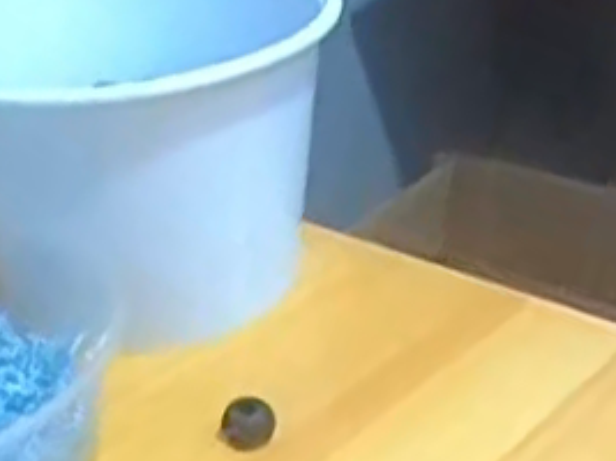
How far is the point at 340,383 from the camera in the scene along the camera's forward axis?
47.2cm

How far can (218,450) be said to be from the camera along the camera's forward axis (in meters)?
0.438

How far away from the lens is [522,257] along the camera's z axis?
3.533ft

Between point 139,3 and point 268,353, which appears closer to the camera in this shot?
point 268,353

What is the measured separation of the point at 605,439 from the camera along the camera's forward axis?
42.7 centimetres

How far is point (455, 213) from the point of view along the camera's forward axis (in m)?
1.072

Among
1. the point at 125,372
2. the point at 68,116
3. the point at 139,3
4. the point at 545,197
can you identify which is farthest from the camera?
the point at 545,197

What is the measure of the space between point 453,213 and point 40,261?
0.644 meters

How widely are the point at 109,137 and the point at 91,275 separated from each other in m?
0.066

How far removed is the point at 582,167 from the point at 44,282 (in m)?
1.110

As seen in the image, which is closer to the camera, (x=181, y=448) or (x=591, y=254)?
(x=181, y=448)

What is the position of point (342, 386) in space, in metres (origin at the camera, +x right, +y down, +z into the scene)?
(0.013, 0.057, 0.471)

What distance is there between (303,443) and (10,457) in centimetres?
9.8

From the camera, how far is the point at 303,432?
44.6 centimetres

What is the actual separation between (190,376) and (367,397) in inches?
2.54

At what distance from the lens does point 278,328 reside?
51.0 cm

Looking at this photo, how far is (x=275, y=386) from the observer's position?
0.468 m

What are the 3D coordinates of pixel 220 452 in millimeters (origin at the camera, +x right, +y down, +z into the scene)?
(-30, 75, 438)

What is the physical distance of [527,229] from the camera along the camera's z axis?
1.049 meters

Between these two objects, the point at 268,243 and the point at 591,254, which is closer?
the point at 268,243

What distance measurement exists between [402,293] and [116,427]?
0.442 ft

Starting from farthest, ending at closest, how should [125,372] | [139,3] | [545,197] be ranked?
[545,197], [139,3], [125,372]

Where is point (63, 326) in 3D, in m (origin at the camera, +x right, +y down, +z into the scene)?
(-0.092, 0.036, 0.492)
